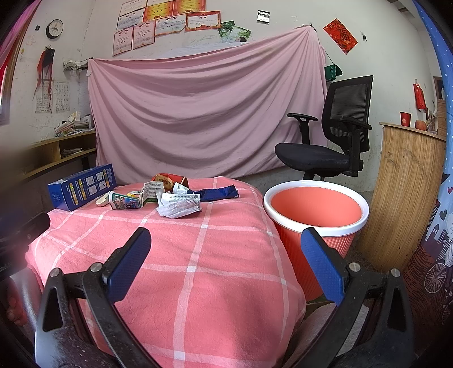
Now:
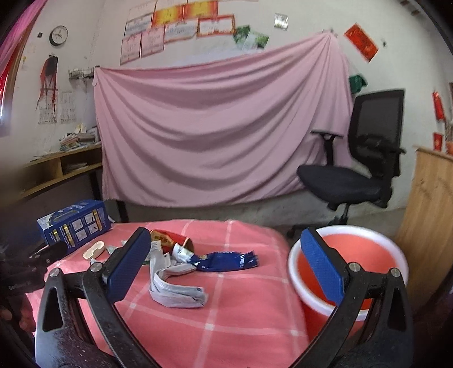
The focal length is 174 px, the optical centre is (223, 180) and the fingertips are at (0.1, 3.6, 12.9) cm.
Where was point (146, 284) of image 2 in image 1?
[153, 210]
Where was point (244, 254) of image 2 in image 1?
[227, 187]
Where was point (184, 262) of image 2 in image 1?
[182, 196]
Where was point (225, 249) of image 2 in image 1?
[213, 188]
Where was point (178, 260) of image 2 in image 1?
[177, 195]
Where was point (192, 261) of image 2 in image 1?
[188, 193]
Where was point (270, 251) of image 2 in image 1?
[249, 192]
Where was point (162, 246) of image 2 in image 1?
[164, 187]
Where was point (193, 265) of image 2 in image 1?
[189, 196]
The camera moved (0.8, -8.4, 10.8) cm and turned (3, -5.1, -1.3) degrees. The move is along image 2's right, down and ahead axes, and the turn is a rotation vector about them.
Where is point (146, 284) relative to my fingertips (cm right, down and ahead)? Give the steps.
In image 1: (153, 210)
Lens distortion: too large to triangulate
Depth by eye ≈ 20.3 cm
Right of the camera ≈ -11.3 cm
Down from the camera ≈ 15.3 cm
Offset = (right, down, depth) - fingertips = (-11.3, 15.3, 20.3) - (0.1, 3.6, 12.9) = (-11.4, 11.7, 7.4) cm
Between the fingers? no
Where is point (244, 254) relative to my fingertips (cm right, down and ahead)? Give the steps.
In image 1: (227, 187)
Lens distortion: too large to triangulate
Depth by eye ≈ 26.1 cm
Right of the camera ≈ 3.3 cm
Down from the camera ≈ 12.0 cm
Offset = (right, down, depth) - fingertips = (3.3, 12.0, 26.1) - (0.1, 3.6, 12.9) = (3.2, 8.4, 13.2) cm
Between the fingers? no
